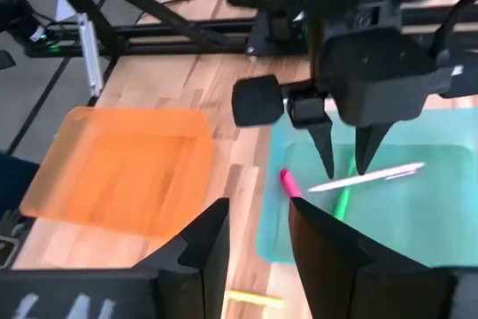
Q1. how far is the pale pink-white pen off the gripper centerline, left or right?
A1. right 8.1 inches

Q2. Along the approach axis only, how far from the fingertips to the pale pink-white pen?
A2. 9.5 inches

